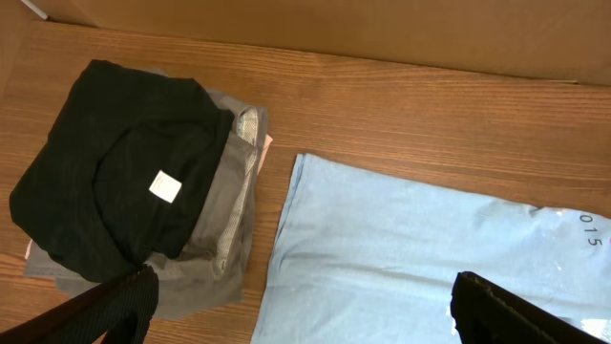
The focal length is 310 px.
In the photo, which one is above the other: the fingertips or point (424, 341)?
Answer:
The fingertips appear above point (424, 341) in the photo.
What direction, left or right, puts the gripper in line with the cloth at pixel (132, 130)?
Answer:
From what I can see, left.
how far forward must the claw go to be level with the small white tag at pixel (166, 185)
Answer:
24.7cm or so.
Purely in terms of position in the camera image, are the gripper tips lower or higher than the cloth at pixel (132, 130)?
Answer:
In the camera image, the gripper tips appear lower than the cloth at pixel (132, 130).
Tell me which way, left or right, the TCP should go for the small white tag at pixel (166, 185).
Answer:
From what I can see, left.
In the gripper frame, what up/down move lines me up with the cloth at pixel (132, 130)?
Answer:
Shift 3.6cm down.
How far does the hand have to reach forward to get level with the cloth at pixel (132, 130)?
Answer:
The cloth at pixel (132, 130) is 25.7cm ahead.
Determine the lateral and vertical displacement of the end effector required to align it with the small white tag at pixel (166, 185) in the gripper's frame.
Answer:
It's 16.3cm to the left and 10.0cm down.
